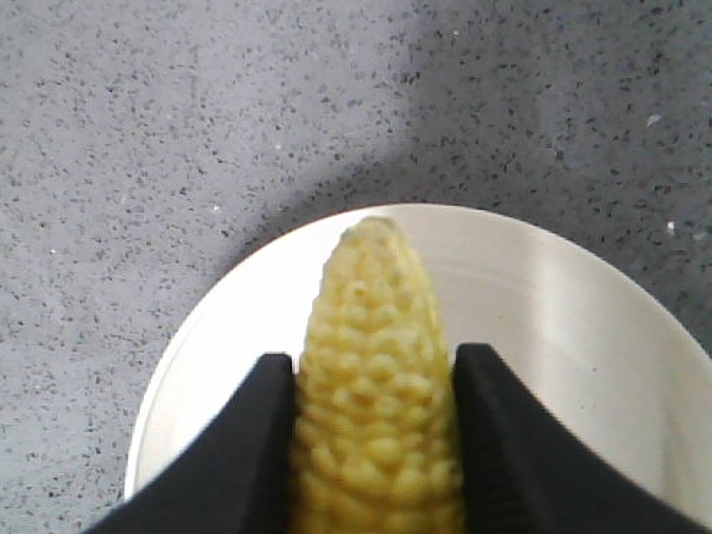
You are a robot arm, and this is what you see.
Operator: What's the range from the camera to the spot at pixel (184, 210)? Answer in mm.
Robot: Approx. 258 mm
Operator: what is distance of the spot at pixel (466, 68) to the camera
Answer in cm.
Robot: Approx. 22.7 cm
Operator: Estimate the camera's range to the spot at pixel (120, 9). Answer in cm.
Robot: Approx. 26.8 cm
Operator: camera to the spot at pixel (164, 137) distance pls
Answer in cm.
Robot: Approx. 26.1 cm
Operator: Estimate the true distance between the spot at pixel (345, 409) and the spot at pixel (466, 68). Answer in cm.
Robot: Approx. 15.7 cm
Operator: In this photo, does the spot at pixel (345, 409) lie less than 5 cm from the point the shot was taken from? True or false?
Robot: False
